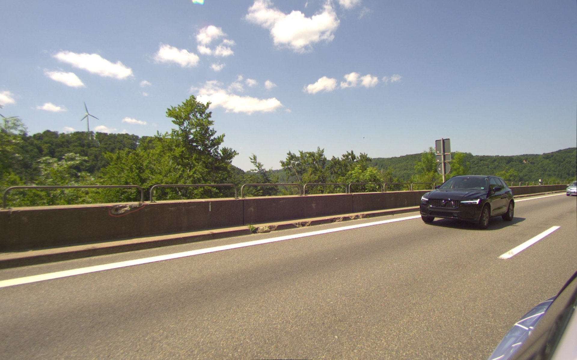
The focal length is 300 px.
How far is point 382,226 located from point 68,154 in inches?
680

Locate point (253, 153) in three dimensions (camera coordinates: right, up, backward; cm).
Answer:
(-180, 129, -1733)

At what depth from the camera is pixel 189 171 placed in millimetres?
13221

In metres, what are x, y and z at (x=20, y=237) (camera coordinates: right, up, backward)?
(-4.72, -1.04, -5.33)

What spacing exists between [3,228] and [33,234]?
0.43 metres

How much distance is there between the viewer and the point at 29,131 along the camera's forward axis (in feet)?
54.3

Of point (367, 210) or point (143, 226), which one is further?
point (367, 210)

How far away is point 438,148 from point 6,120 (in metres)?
24.3

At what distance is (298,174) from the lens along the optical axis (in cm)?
1833

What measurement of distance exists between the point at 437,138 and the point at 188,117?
1432 centimetres

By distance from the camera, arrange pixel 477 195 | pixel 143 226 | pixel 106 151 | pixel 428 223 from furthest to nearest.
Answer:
pixel 106 151 → pixel 428 223 → pixel 477 195 → pixel 143 226

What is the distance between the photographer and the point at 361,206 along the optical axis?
1189 centimetres

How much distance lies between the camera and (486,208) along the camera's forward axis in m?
8.99

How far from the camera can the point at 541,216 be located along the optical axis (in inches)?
461

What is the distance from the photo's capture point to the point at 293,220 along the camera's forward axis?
885 centimetres

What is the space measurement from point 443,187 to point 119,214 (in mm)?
10065

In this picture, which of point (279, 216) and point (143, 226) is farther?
point (279, 216)

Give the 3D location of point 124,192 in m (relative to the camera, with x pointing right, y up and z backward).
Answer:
(-6.90, -0.65, -12.84)

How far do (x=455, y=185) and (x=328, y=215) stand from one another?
513cm

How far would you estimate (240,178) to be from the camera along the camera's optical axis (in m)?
17.7

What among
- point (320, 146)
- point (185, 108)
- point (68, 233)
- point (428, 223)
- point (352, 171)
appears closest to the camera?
point (68, 233)

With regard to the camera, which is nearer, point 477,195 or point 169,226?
point 169,226

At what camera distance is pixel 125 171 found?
12691 millimetres
